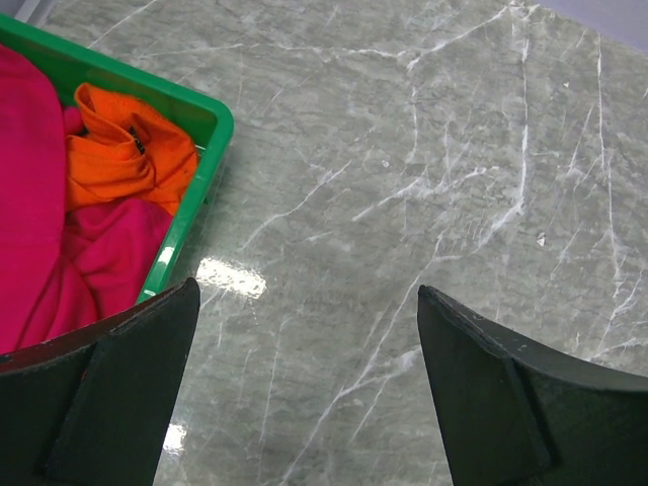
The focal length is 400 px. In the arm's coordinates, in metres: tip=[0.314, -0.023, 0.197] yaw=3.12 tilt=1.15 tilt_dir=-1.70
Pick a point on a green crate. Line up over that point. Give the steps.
Green crate: pixel (71, 65)
Where the gripper would land: (263, 322)
Error right in the image: about -0.152 m
Error up in the image: about 0.174 m
Image right, in the arm's axes = (cos(yaw), sin(yaw)) = (cos(3.12), sin(3.12)) = (-1.000, 0.022)
Image up, in the arm's axes = (-sin(yaw), cos(yaw)) = (-0.022, -1.000)
Move = error right * image right + error up * image up = -0.152 * (-1.000, 0.022) + 0.174 * (-0.022, -1.000) = (0.148, -0.177) m
Goal = tip + move = (0.314, -0.023) + (0.148, -0.177) = (0.462, -0.200) m
Length of the move = sqrt(0.148^2 + (-0.177)^2) = 0.231 m
Already lined up (within 0.02 m)? 0.231 >= 0.02, so no
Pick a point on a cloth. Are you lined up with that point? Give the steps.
Cloth: pixel (134, 154)
Where the gripper would land: (263, 322)
Error right in the image: about -0.105 m
Error up in the image: about 0.116 m
Image right, in the arm's axes = (cos(yaw), sin(yaw)) = (cos(3.12), sin(3.12)) = (-1.000, 0.022)
Image up, in the arm's axes = (-sin(yaw), cos(yaw)) = (-0.022, -1.000)
Move = error right * image right + error up * image up = -0.105 * (-1.000, 0.022) + 0.116 * (-0.022, -1.000) = (0.102, -0.118) m
Goal = tip + move = (0.314, -0.023) + (0.102, -0.118) = (0.416, -0.141) m
Length of the move = sqrt(0.102^2 + (-0.118)^2) = 0.156 m
Lined up (within 0.02 m)? 0.156 >= 0.02, so no
